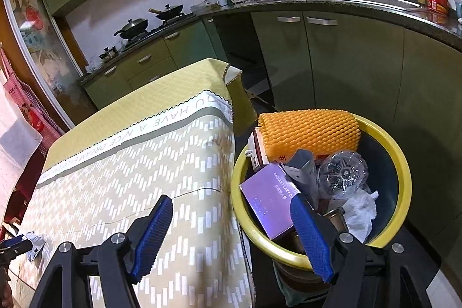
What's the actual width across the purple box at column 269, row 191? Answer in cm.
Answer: 5.1 centimeters
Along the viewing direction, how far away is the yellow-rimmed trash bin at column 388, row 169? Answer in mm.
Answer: 199 millimeters
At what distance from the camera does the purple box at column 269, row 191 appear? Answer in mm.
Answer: 210 millimeters
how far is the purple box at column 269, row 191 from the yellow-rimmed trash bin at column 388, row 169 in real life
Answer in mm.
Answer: 170 millimeters
